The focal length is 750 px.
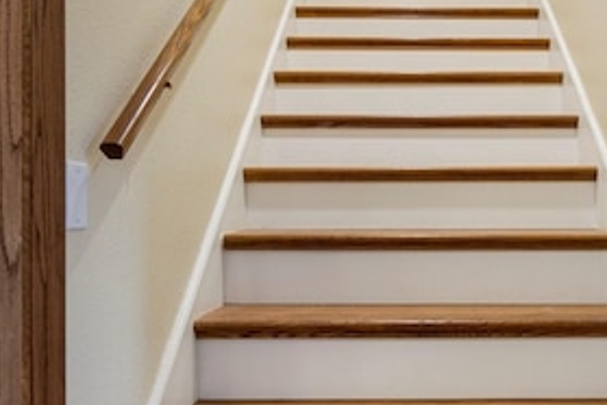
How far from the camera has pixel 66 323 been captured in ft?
3.84

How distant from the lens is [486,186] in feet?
7.23

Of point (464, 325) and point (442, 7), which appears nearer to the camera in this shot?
point (464, 325)

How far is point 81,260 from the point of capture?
1250mm

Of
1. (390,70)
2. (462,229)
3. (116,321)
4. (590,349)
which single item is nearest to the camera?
(116,321)

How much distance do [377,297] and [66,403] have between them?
980 millimetres

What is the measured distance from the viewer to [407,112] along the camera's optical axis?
2.66 meters

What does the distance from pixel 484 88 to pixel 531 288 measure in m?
0.97

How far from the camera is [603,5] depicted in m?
2.16

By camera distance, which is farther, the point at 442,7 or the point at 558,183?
the point at 442,7

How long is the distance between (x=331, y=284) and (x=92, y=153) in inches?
34.2

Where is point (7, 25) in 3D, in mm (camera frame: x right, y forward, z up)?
(-381, 1054, 233)

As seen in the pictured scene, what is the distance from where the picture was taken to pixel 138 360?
4.85 ft

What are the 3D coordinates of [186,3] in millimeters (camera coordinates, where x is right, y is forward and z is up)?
(-267, 1819, 467)

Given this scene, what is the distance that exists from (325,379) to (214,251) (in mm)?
458

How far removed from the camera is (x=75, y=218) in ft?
3.99

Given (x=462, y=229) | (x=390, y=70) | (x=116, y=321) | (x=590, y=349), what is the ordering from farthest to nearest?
(x=390, y=70) > (x=462, y=229) > (x=590, y=349) > (x=116, y=321)

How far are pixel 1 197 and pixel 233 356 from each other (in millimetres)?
839

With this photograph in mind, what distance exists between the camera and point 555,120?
2.41 metres

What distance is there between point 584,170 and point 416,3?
5.01 ft

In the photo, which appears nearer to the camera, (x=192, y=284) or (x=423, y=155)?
(x=192, y=284)

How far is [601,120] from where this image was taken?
86.1 inches

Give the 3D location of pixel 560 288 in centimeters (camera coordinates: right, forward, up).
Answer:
(69, 193, -23)
